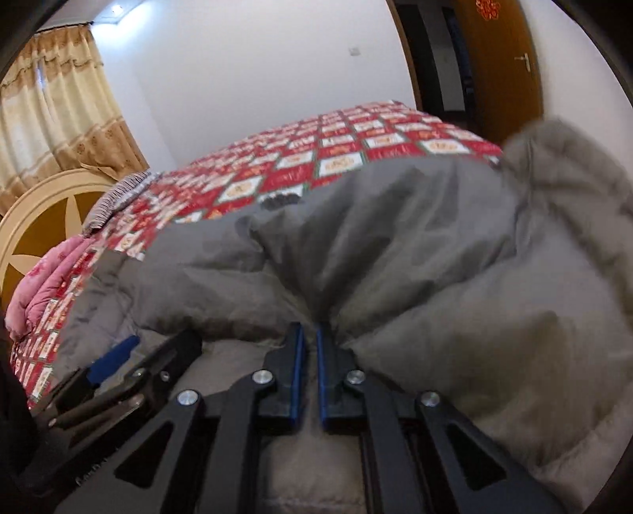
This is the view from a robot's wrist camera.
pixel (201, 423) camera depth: 0.060m
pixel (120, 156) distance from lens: 1.322m
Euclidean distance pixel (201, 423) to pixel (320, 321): 0.077m
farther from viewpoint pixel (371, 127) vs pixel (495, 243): pixel (371, 127)
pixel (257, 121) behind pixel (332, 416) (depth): 1.704m
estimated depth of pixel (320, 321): 0.123m
